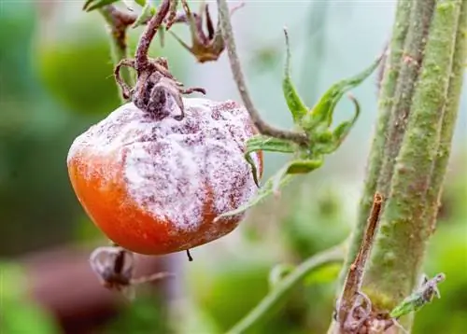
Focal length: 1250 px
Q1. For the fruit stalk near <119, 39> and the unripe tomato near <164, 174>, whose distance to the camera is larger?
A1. The fruit stalk is further away.

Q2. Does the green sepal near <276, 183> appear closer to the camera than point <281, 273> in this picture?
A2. yes

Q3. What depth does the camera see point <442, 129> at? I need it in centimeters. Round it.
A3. Looks like 35 cm.

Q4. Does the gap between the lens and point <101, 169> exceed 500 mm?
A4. no

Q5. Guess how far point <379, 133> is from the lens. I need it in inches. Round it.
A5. About 14 in from the camera.

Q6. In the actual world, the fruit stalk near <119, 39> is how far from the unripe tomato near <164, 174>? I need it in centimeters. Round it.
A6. Approximately 7 cm.

